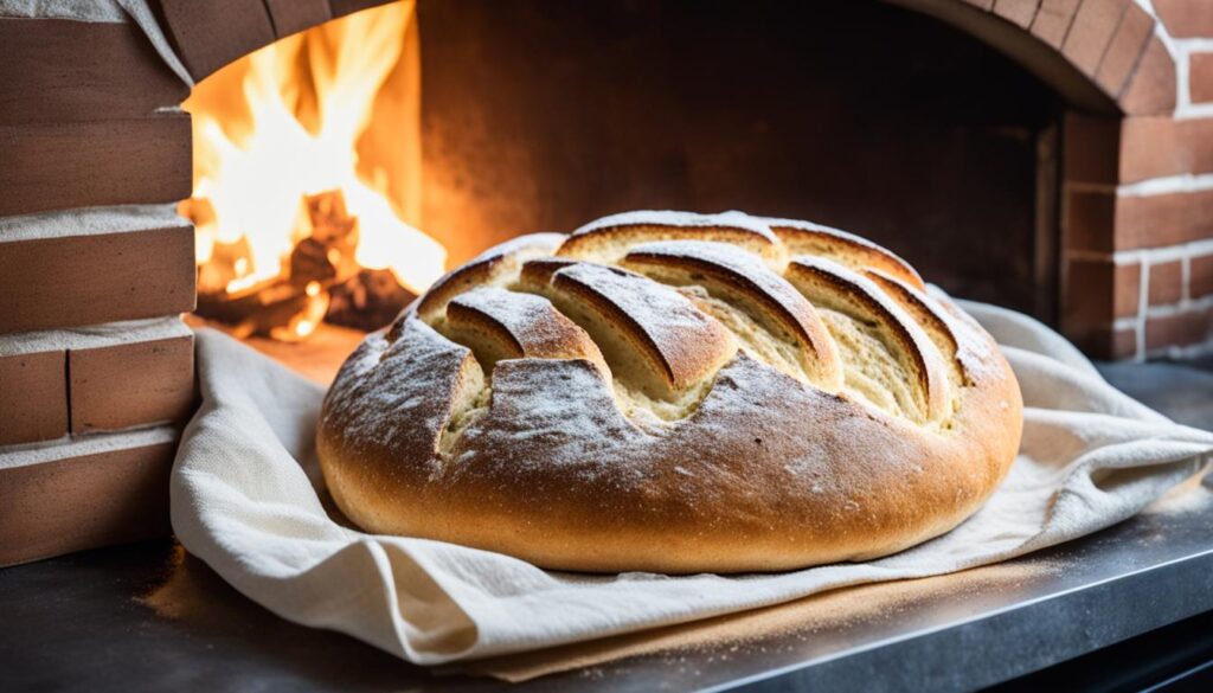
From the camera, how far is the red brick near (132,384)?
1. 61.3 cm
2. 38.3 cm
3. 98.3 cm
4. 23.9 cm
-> 3
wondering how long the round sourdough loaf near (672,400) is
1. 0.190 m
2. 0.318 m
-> 2
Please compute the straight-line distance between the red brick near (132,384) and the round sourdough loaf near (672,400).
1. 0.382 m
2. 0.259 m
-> 2
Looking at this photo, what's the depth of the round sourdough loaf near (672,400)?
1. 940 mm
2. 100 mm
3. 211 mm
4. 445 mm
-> 1
